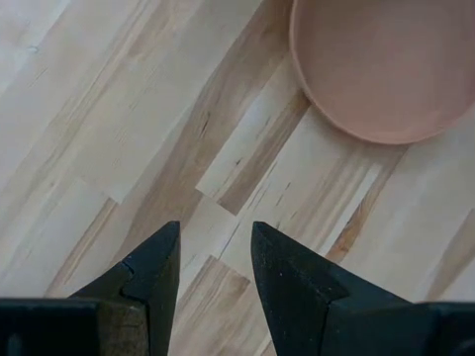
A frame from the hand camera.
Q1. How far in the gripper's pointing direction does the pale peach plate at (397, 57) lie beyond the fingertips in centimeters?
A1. ~22.1 cm

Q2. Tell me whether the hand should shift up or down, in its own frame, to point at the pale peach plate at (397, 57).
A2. up

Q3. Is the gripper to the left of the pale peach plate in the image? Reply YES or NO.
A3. YES

